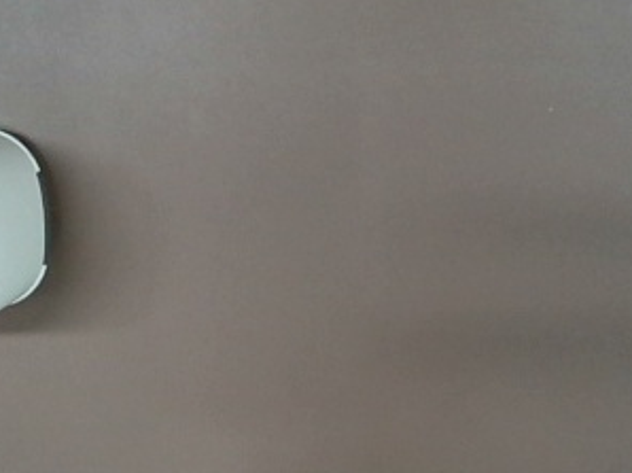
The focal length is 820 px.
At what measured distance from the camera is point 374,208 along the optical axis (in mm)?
620

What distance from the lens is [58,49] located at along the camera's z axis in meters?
0.605

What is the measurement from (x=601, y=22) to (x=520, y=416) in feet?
0.992

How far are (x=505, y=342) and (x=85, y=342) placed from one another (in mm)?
327

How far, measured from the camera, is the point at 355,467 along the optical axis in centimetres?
65.4

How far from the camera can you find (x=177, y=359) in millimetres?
642

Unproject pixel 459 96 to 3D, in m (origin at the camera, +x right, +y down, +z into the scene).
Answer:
(0.104, -0.102, 0.607)

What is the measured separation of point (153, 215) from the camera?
2.046ft

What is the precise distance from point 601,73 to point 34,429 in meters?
0.515

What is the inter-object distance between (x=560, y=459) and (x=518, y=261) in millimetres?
165

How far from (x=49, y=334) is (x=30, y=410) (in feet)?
0.219

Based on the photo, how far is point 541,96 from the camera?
606 millimetres

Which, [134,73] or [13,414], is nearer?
[134,73]

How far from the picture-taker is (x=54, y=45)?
0.604m

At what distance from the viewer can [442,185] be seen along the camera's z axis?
2.025ft

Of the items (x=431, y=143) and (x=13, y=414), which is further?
(x=13, y=414)

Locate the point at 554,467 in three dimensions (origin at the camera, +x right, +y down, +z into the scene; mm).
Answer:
(190, 184, 652)

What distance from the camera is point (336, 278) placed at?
2.066ft

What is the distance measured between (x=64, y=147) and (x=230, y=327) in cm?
18.6

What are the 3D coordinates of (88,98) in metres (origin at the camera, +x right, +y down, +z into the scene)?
(-0.170, -0.102, 0.610)
